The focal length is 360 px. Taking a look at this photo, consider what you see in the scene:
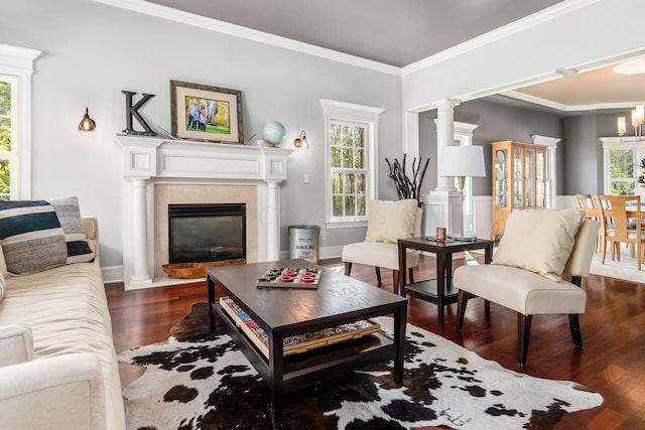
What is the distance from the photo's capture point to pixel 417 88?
542cm

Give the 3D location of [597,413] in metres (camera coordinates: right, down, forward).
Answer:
(1.12, 0.81, 1.47)

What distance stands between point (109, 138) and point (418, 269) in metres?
3.58

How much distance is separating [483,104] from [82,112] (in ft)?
21.2

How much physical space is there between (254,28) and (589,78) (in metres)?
5.41

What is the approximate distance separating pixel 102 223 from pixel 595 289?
4.82 meters

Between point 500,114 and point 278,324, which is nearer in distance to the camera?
point 278,324

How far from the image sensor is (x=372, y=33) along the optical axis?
4379 mm

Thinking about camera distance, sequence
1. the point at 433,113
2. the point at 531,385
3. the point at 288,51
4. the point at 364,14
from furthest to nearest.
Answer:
the point at 433,113
the point at 288,51
the point at 364,14
the point at 531,385

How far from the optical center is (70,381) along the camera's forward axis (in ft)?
1.83

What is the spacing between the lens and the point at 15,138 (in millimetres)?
3248

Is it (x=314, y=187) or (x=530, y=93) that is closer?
(x=314, y=187)

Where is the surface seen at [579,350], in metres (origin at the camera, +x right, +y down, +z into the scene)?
(1.49, 0.79, 2.07)

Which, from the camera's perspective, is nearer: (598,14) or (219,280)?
(219,280)

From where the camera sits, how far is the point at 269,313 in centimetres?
145

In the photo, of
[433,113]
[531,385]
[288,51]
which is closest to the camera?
[531,385]

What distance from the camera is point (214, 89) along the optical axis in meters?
4.08

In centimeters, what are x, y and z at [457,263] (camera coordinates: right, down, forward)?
(172, 62, 459)

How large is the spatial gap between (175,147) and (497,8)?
3.67 metres

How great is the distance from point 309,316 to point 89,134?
3.25 m

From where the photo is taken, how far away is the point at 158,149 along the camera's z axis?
3.62 meters

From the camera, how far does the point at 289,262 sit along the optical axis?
255 centimetres

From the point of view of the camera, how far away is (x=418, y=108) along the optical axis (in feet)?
18.0
